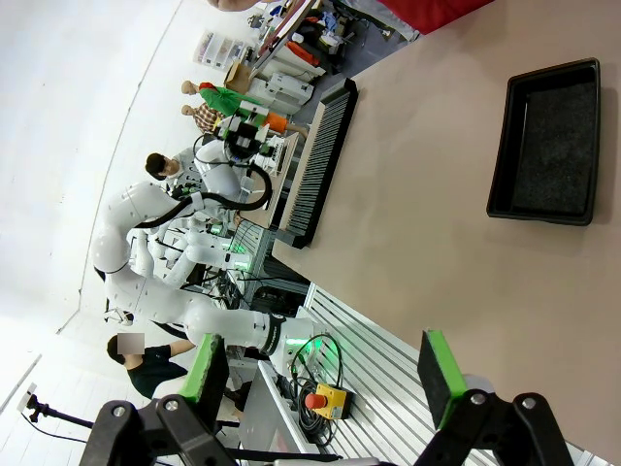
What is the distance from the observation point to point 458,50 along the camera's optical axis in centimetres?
52.4

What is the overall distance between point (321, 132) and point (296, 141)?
1.093 metres

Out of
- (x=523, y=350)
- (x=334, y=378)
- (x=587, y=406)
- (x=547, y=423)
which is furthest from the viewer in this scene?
(x=334, y=378)

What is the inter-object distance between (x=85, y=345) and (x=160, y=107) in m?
3.549

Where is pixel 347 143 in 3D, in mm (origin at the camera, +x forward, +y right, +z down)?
(871, 93, -249)

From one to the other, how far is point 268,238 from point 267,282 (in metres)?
0.265

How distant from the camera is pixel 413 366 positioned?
2.121 ft

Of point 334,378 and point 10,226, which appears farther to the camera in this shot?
point 10,226

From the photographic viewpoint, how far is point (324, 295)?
3.557ft

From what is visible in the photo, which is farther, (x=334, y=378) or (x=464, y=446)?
(x=334, y=378)

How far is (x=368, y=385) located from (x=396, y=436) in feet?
0.517

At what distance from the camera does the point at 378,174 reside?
0.681m

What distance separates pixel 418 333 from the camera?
454 mm

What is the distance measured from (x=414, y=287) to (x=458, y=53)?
41.6cm

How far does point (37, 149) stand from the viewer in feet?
12.976

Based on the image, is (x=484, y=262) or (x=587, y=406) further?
(x=484, y=262)

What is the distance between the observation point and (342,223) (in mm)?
774

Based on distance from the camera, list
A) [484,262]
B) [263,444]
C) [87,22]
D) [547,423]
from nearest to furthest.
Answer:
1. [547,423]
2. [484,262]
3. [263,444]
4. [87,22]

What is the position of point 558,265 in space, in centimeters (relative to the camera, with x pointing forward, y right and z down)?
(28.8, 24.7, 2.5)

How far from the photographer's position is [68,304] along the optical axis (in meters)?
4.559

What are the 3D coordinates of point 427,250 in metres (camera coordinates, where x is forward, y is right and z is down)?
(0.490, 0.169, 0.016)

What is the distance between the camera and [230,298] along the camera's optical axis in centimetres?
228.2

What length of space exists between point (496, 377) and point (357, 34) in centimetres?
425.8
